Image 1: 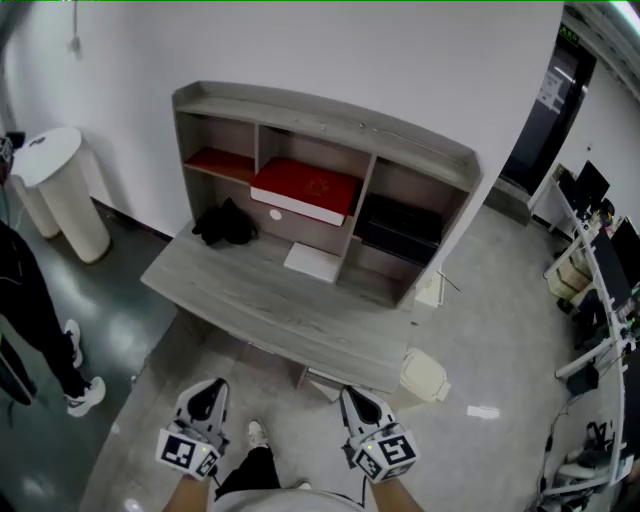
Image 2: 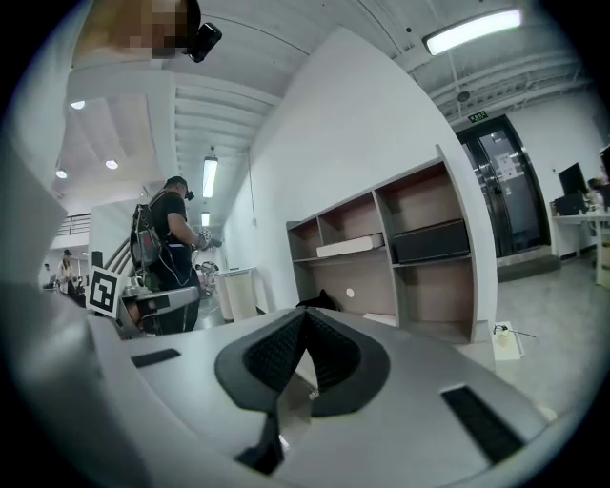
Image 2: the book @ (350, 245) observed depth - 515 mm
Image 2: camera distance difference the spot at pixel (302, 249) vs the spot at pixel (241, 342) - 952 mm
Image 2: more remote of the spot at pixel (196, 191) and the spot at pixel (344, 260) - the spot at pixel (196, 191)
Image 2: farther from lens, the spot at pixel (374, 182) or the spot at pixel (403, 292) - the spot at pixel (374, 182)
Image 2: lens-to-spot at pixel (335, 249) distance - 568 mm
